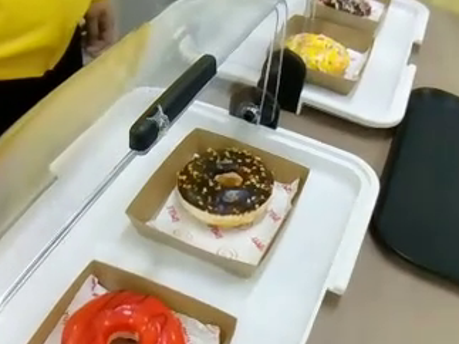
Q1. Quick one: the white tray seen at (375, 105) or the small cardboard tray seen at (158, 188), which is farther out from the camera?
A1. It's the white tray.

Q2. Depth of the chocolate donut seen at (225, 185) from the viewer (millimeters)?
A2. That's 496 millimeters.

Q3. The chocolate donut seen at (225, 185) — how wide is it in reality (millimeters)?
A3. roughly 88 millimeters

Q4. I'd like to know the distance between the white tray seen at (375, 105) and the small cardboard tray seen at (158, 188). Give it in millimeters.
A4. Roughly 332 millimeters.

